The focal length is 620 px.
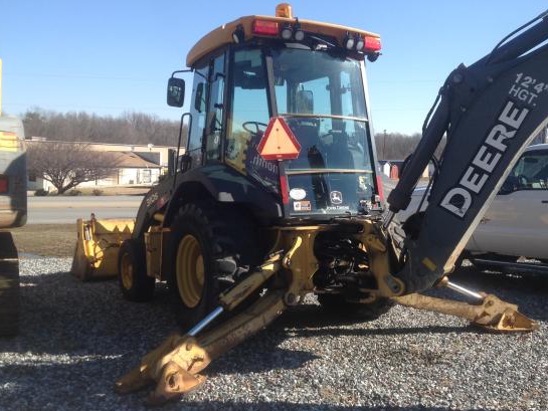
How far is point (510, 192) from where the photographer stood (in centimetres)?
856

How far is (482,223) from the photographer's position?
8883 millimetres

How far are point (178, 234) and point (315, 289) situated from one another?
4.72 ft

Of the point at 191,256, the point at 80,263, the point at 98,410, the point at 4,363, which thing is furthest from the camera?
the point at 80,263

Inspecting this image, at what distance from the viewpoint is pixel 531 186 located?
8.36 metres

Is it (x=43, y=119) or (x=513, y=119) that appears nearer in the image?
(x=513, y=119)

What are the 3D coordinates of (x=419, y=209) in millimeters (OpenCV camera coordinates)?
(1228, 34, 5255)

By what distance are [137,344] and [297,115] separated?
2533 mm

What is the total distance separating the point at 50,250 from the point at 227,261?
9332 millimetres

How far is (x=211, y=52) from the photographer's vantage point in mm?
6208

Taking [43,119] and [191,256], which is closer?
[191,256]

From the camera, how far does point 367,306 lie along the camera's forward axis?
21.5 feet

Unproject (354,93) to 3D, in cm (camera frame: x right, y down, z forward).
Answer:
(76, -106, 592)

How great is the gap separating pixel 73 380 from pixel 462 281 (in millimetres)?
6213

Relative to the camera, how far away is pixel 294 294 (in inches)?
198

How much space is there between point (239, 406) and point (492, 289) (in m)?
5.44

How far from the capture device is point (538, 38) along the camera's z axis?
448cm

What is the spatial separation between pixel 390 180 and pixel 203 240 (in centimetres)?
188

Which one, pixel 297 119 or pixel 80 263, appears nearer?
pixel 297 119

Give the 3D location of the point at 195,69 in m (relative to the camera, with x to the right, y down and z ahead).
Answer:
(-0.85, -1.48, 6.79)

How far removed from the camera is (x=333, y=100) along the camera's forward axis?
5.83 metres

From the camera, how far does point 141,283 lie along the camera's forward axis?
7.35 meters

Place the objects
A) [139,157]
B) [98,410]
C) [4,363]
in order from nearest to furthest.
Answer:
[98,410] → [4,363] → [139,157]
